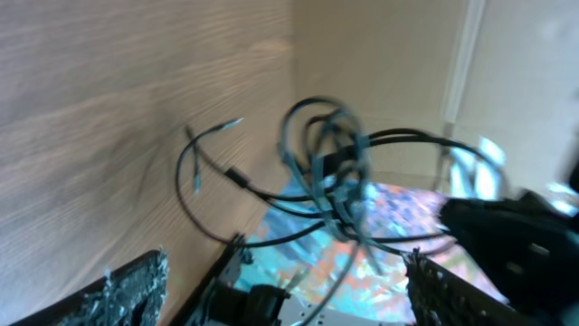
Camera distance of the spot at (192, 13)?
43.5 cm
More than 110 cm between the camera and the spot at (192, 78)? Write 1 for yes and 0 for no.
0
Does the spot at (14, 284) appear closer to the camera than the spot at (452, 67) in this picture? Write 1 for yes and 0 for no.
1
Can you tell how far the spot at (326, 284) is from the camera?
128.5 cm
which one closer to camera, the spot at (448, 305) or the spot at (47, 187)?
The spot at (448, 305)
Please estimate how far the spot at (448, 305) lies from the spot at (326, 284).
131.4 cm
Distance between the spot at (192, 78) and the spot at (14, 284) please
32.3 cm
